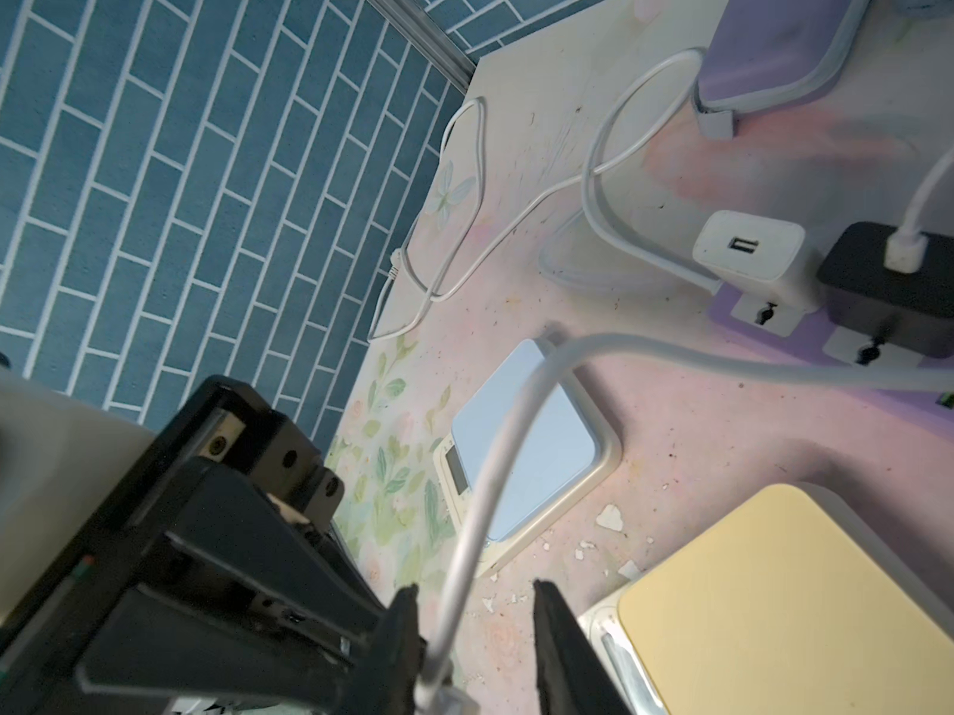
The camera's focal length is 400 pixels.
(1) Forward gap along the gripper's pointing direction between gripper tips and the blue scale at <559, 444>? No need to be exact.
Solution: approx. 19 cm
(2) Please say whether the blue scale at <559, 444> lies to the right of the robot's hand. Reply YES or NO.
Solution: YES
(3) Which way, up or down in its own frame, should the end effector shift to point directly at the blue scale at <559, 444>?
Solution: down
